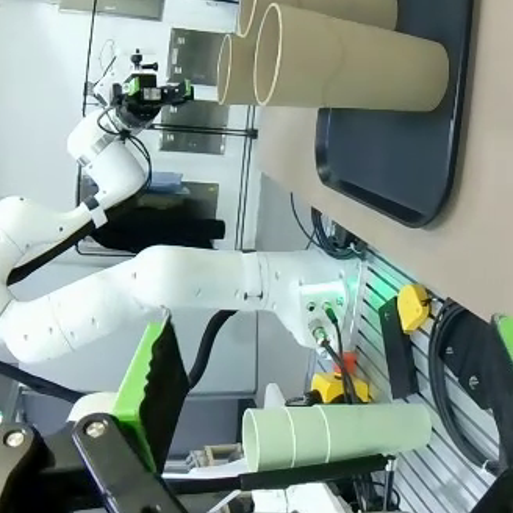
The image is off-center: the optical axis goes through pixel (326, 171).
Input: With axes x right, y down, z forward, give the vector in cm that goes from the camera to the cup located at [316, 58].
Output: (-0.8, -9.0, 43.6)
